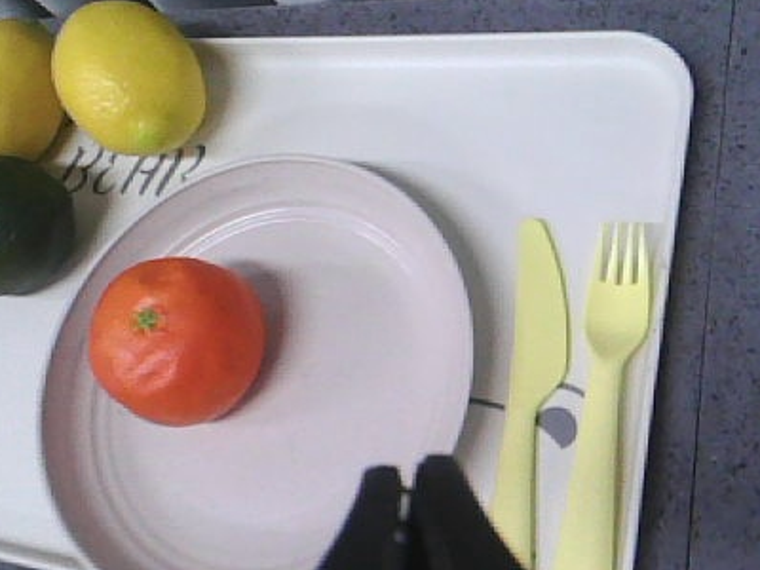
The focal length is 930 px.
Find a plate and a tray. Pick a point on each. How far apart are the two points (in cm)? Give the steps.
Plate: at (208, 521), depth ≈ 39.2 cm
Tray: at (561, 128), depth ≈ 40.7 cm
Difference in the image plane ≈ 22.4 cm
Depth difference = 40.7 − 39.2 = 1.5 cm
Distance = √(difference in the image plane² + depth difference²) = √(22.4² + 1.5²) = 22.5 cm
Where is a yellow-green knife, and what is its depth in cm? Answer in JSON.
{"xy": [540, 306], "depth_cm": 37.7}
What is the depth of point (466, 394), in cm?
35.1
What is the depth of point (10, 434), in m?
0.441
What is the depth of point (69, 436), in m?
0.411
